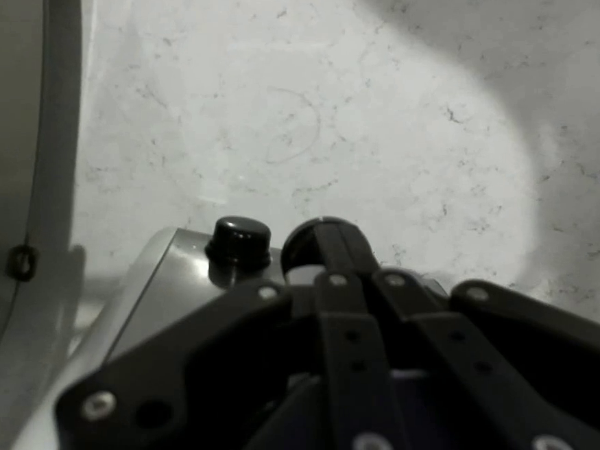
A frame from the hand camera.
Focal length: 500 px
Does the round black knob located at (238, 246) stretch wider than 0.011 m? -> yes
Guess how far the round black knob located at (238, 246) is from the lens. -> 213 mm
